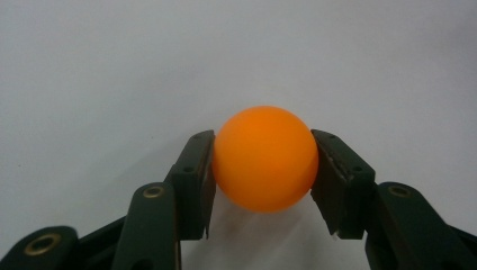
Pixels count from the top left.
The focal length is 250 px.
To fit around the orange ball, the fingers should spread 33 millimeters.
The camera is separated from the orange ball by 69 millimeters.
